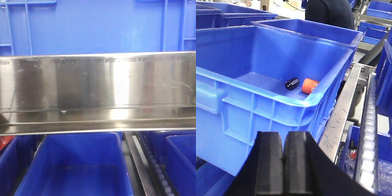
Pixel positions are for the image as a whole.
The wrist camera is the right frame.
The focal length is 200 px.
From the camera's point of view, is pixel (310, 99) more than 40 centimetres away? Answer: No.
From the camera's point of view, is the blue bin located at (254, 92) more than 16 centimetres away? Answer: Yes.
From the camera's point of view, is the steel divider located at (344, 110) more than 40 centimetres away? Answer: Yes.
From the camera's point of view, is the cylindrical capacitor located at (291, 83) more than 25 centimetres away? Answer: Yes.
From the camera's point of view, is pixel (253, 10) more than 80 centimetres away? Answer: Yes.
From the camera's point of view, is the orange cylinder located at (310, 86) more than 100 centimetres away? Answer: No.
